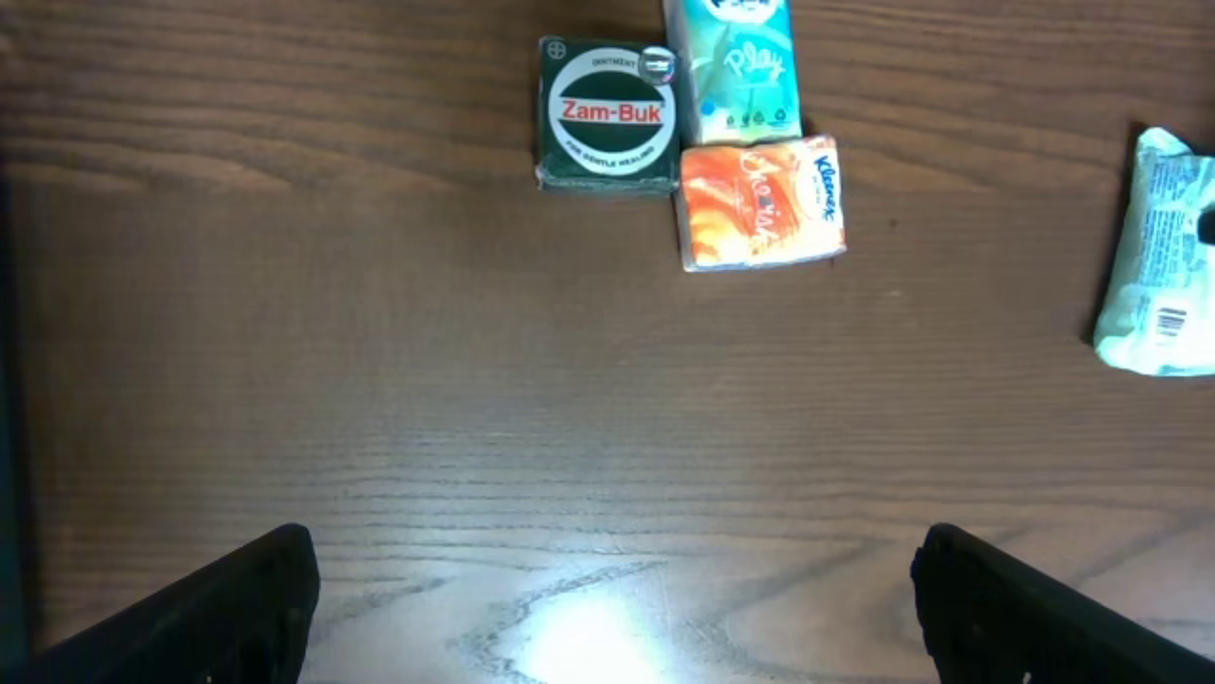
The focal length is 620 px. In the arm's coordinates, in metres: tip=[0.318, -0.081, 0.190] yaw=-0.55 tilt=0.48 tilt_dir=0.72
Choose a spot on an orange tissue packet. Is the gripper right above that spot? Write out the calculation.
Orange tissue packet: pixel (762, 198)
Going straight down, the gripper lands at: (545, 413)
Offset right in the image ≈ 0.092 m
Offset up in the image ≈ 0.099 m
Image right, in the arm's axes = (cos(yaw), sin(yaw)) = (cos(-0.55), sin(-0.55)) = (0.853, -0.523)
Image up, in the arm's axes = (-sin(yaw), cos(yaw)) = (0.523, 0.853)
Move = offset right × image right + offset up × image up = 0.092 × (0.853, -0.523) + 0.099 × (0.523, 0.853) = (0.130, 0.036) m
Goal = tip + move = (0.318, -0.081) + (0.130, 0.036) = (0.448, -0.045) m
Distance to move = √(0.130² + 0.036²) = 0.135 m
Lined up (within 0.02 m)? 0.135 ≥ 0.02, so no
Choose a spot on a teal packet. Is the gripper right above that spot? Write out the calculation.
Teal packet: pixel (728, 35)
Going straight down, the gripper lands at: (545, 413)
Offset right in the image ≈ 0.074 m
Offset up in the image ≈ 0.168 m
Image right, in the arm's axes = (cos(yaw), sin(yaw)) = (cos(-0.55), sin(-0.55)) = (0.853, -0.523)
Image up, in the arm's axes = (-sin(yaw), cos(yaw)) = (0.523, 0.853)
Move = offset right × image right + offset up × image up = 0.074 × (0.853, -0.523) + 0.168 × (0.523, 0.853) = (0.151, 0.105) m
Goal = tip + move = (0.318, -0.081) + (0.151, 0.105) = (0.469, 0.024) m
Distance to move = √(0.151² + 0.105²) = 0.184 m
Lined up (within 0.02 m)? 0.184 ≥ 0.02, so no
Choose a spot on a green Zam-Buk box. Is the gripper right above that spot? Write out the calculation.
Green Zam-Buk box: pixel (610, 135)
Going straight down, the gripper lands at: (545, 413)
Offset right in the image ≈ 0.025 m
Offset up in the image ≈ 0.124 m
Image right, in the arm's axes = (cos(yaw), sin(yaw)) = (cos(-0.55), sin(-0.55)) = (0.853, -0.523)
Image up, in the arm's axes = (-sin(yaw), cos(yaw)) = (0.523, 0.853)
Move = offset right × image right + offset up × image up = 0.025 × (0.853, -0.523) + 0.124 × (0.523, 0.853) = (0.086, 0.093) m
Goal = tip + move = (0.318, -0.081) + (0.086, 0.093) = (0.404, 0.012) m
Distance to move = √(0.086² + 0.093²) = 0.127 m
Lined up (within 0.02 m)? 0.127 ≥ 0.02, so no
